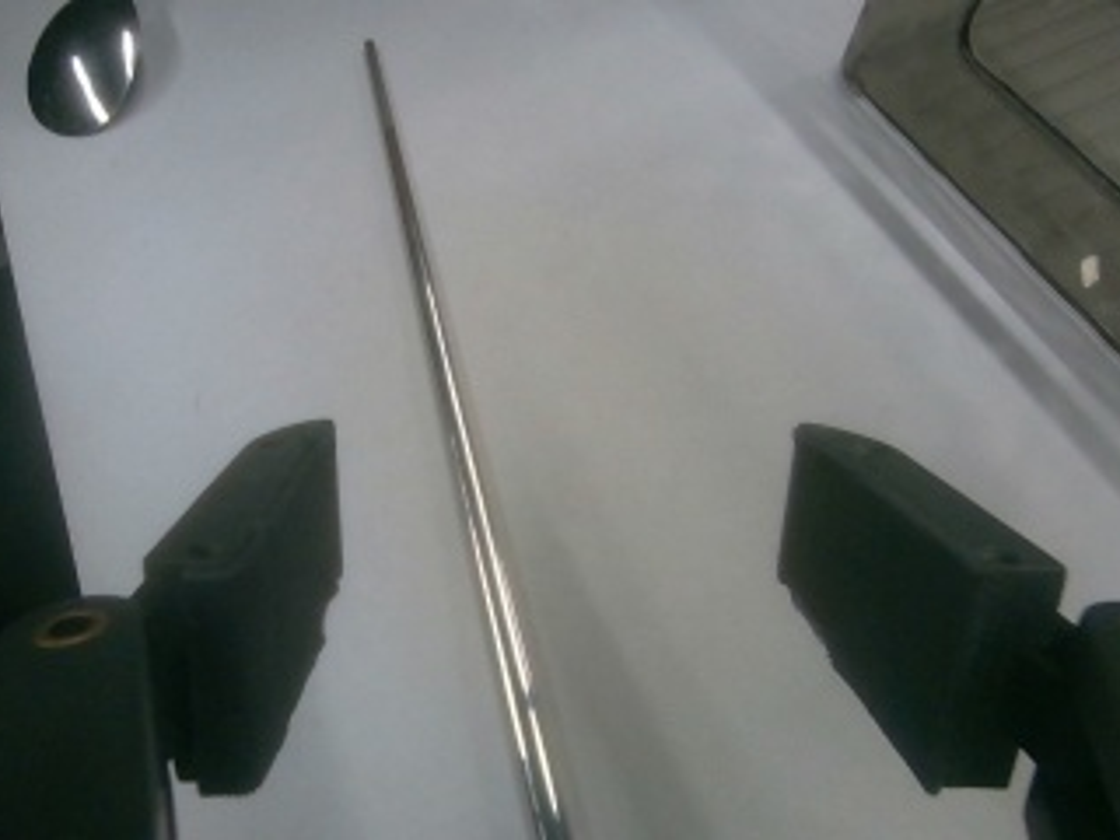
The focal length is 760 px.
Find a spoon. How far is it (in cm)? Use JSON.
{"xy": [82, 61], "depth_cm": 23.8}
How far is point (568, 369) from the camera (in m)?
0.191
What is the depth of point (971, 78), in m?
0.187
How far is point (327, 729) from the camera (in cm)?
15.7
